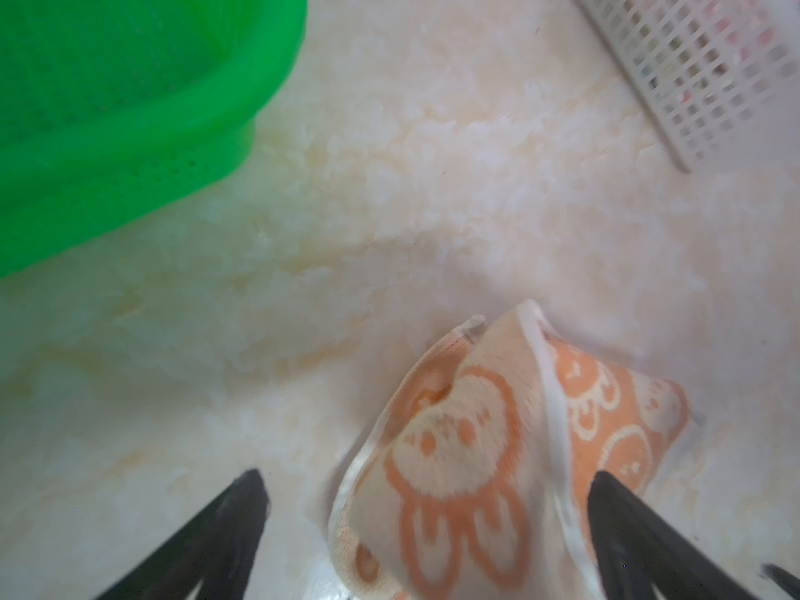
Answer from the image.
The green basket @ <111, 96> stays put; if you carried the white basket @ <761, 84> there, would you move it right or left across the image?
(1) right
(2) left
2
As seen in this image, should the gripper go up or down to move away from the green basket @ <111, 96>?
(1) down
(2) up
1
